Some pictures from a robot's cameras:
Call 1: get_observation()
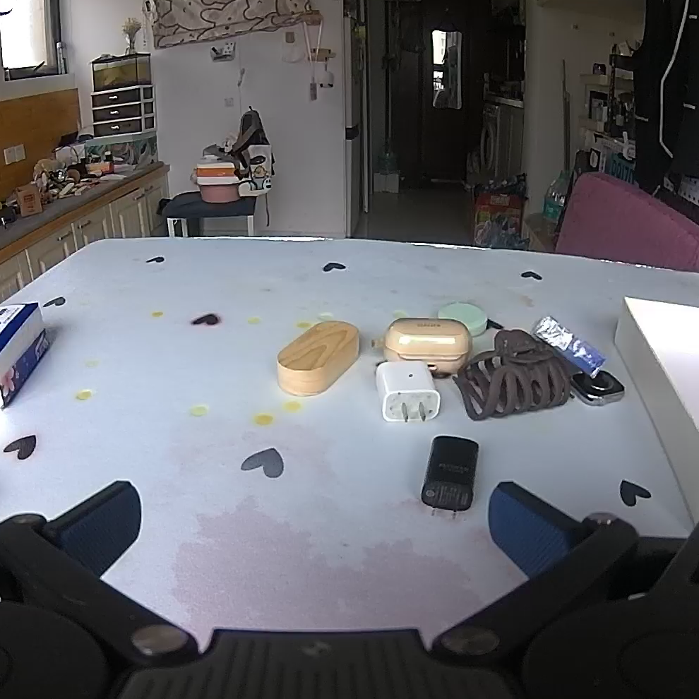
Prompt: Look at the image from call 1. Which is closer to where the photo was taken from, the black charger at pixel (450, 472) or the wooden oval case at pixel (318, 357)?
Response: The black charger

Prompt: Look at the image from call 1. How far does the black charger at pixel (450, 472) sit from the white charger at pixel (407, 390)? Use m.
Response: 0.085 m

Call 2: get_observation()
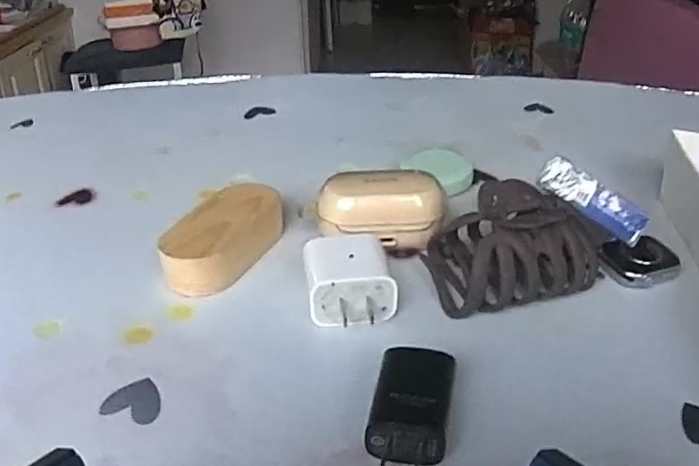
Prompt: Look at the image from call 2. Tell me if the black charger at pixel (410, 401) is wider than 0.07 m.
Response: No

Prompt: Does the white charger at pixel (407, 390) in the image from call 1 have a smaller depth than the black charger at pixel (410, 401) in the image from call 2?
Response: No

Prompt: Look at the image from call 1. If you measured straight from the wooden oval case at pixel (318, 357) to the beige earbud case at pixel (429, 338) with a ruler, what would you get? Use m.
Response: 0.091 m

